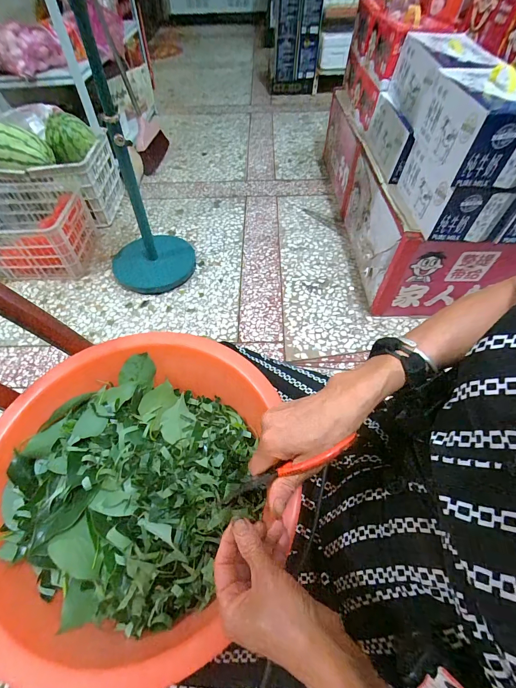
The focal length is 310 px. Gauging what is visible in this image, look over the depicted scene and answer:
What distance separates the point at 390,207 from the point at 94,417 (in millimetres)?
1025

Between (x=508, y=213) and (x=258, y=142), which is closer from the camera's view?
(x=508, y=213)

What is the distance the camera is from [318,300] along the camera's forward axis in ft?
3.775

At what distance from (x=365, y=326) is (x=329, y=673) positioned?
0.995 meters

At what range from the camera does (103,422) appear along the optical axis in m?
0.421

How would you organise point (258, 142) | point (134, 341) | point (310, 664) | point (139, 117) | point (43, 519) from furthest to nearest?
point (258, 142) → point (139, 117) → point (134, 341) → point (43, 519) → point (310, 664)

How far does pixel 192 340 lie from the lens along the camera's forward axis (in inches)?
18.31

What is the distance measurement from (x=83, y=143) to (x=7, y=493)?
4.851 feet

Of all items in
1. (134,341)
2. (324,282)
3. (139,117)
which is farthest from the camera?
(139,117)

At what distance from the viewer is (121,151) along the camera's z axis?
0.916 m

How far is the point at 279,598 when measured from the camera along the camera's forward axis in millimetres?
211

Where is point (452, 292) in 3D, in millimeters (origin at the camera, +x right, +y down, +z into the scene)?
(615, -158, 1029)

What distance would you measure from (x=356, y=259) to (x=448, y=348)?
1.078 m

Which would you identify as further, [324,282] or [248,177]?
[248,177]

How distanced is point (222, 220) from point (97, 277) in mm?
612

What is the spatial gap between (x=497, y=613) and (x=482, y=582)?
0.043 feet

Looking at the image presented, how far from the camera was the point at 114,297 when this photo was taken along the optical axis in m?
1.156

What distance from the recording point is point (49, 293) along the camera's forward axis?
3.818 ft

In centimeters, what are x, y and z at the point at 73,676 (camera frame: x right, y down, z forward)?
(-16.3, 29.4, 24.6)

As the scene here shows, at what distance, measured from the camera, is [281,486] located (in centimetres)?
25.6

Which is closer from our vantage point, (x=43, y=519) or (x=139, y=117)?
(x=43, y=519)

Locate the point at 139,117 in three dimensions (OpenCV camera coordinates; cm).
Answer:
(-64.7, -121.5, 171.3)

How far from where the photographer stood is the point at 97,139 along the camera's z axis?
1.354 metres
